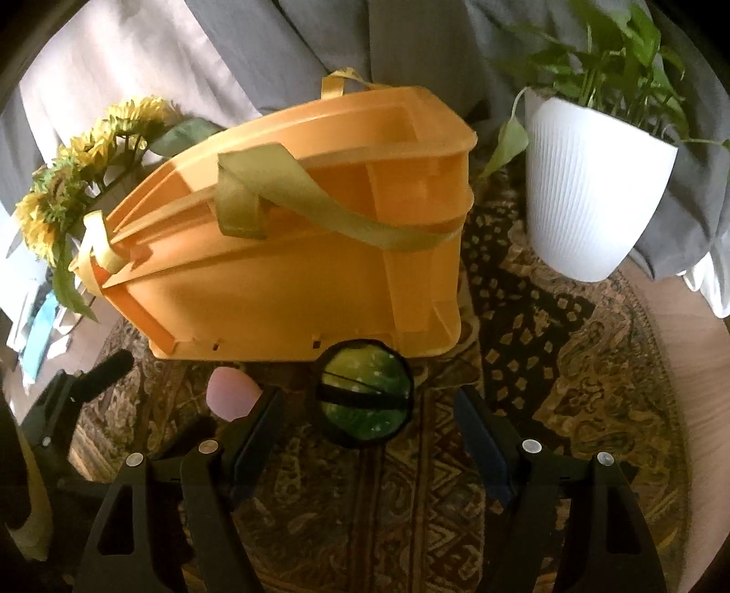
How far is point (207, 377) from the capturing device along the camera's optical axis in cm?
21.5

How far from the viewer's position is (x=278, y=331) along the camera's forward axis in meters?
0.20

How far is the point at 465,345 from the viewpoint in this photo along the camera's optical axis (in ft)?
0.64

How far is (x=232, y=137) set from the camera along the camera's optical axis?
0.726 ft

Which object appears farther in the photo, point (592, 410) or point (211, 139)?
point (211, 139)

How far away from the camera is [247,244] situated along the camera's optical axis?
11.6 cm

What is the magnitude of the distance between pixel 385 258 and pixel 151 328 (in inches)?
8.59

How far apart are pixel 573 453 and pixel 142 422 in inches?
14.13

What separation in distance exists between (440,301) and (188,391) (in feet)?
0.74

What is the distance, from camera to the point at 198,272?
0.15 meters

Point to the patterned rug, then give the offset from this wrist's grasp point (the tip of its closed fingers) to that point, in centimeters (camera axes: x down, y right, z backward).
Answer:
(411, 502), offset (7.4, 2.3, -0.7)

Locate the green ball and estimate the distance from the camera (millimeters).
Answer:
[363, 393], 129 millimeters

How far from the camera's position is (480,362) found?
0.18 m

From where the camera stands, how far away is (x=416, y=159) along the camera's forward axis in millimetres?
81

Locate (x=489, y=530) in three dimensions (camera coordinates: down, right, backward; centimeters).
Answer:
(12.5, 6.9, -11.5)

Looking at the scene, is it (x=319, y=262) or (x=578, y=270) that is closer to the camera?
(x=319, y=262)

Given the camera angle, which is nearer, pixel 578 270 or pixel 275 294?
pixel 275 294

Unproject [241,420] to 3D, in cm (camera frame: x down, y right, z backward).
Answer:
(3.7, -4.4, -8.5)

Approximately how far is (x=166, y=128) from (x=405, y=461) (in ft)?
1.47
